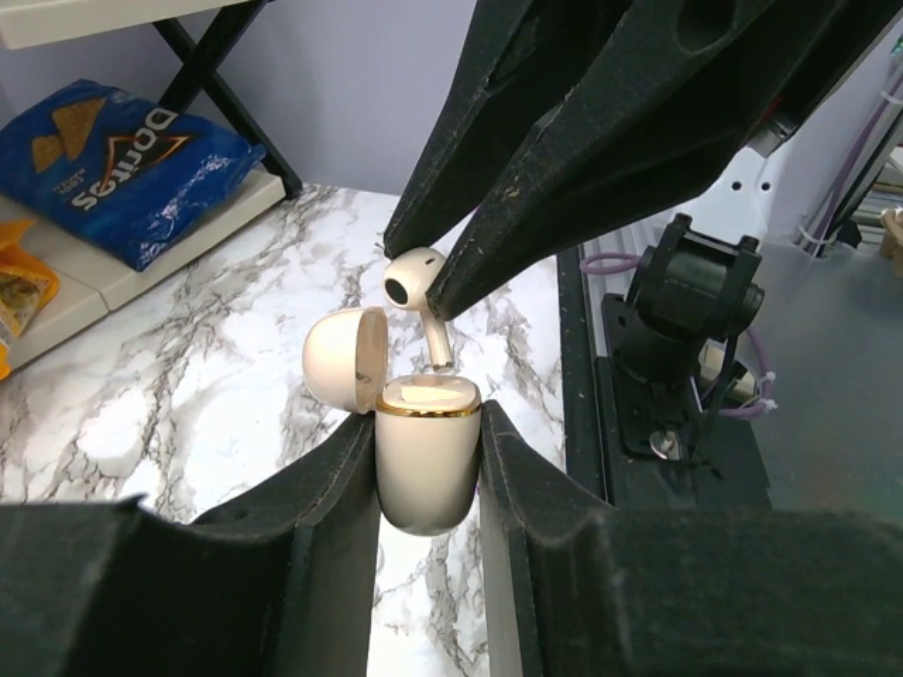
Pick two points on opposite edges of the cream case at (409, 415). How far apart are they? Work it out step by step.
Physical size ≈ 4.9 cm
Edge pixels: (345, 309), (467, 512)
Size in the image = √((467 − 345)² + (512 − 309)²) = 237 px
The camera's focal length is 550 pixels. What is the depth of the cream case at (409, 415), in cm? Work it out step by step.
Distance from the camera = focal length × physical size ÷ size in the image = 550 × 4.9 ÷ 237 = 11.4 cm
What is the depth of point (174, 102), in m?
0.622
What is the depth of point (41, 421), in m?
0.397
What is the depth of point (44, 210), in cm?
52.2
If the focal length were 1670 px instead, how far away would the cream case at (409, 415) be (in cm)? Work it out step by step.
Distance from the camera = focal length × physical size ÷ size in the image = 1670 × 4.9 ÷ 237 = 34.5 cm
